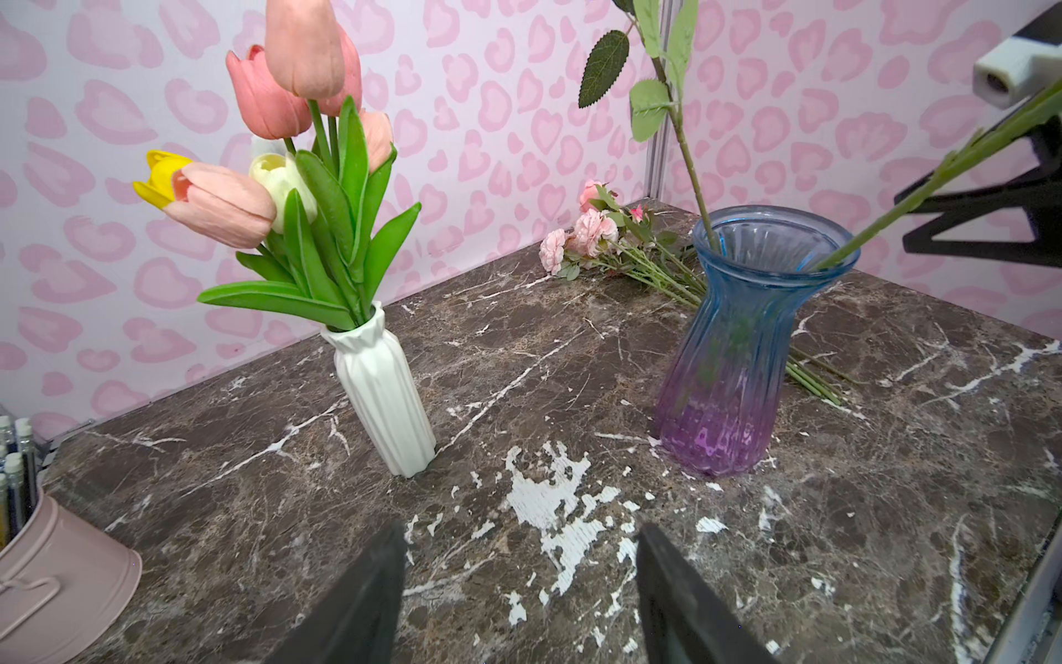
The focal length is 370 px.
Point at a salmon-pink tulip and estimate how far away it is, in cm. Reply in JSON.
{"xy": [223, 206], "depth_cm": 17.7}
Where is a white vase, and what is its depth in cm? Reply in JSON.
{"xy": [374, 374], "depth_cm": 31.2}
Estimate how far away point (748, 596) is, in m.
0.29
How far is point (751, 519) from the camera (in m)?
0.33
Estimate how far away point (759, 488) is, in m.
0.35
